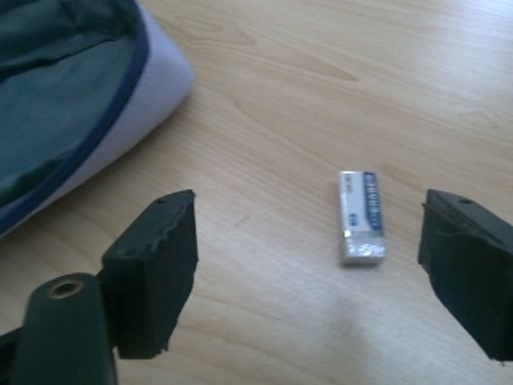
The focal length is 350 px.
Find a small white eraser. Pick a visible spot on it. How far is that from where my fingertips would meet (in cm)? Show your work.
Where the fingertips would meet: pixel (305, 218), depth ~ 11.2 cm
Small white eraser: pixel (364, 249), depth ~ 14.8 cm
Forward = object depth - fingertip depth = 14.8 - 11.2 = 3.6 cm
Right of the fingertips ~ 2.8 cm
Down from the fingertips ~ 1.6 cm
Distance = sqrt(forward**2 + right**2 + down**2) = sqrt(3.6**2 + 2.8**2 + 1.6**2) = 4.8 cm
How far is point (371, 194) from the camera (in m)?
0.160
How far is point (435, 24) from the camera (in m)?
0.238
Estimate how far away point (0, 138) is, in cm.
17.6
